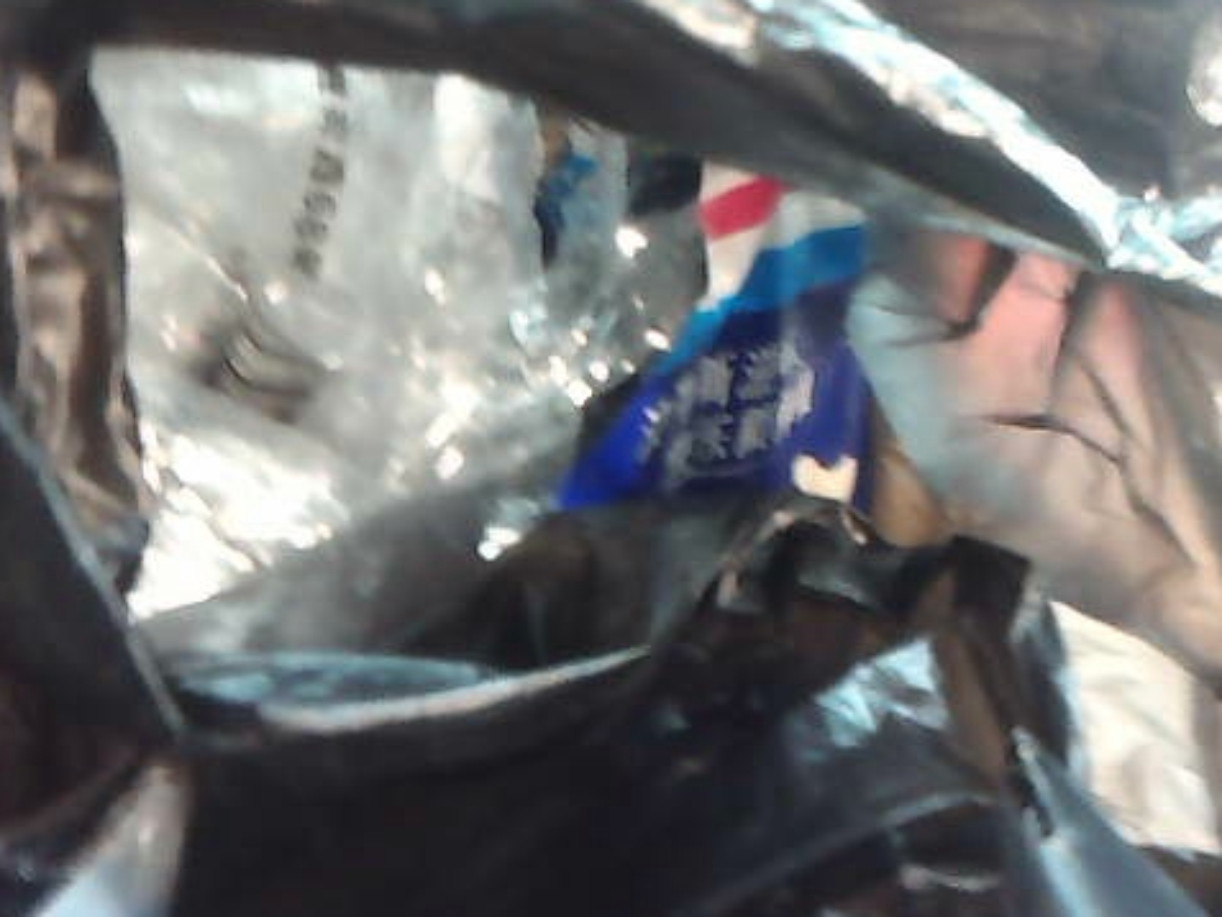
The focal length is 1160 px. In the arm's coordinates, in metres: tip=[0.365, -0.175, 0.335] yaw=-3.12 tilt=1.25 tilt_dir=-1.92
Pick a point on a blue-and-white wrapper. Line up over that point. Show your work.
Blue-and-white wrapper: pixel (736, 405)
Spot straight below the gripper: (267, 841)
Error right in the picture ≈ 0.072 m
Error up in the picture ≈ 0.081 m
Picture right, in the arm's axes = (cos(yaw), sin(yaw)) = (cos(-3.12), sin(-3.12)) = (-1.000, -0.022)
Picture up, in the arm's axes = (-sin(yaw), cos(yaw)) = (0.022, -1.000)
Move = error right * picture right + error up * picture up = 0.072 * (-1.000, -0.022) + 0.081 * (0.022, -1.000) = (-0.070, -0.083) m
Target = tip + move = (0.365, -0.175) + (-0.070, -0.083) = (0.295, -0.258) m
Distance to move = sqrt((-0.070)^2 + (-0.083)^2) = 0.109 m
Already lined up (within 0.02 m)? 0.109 >= 0.02, so no
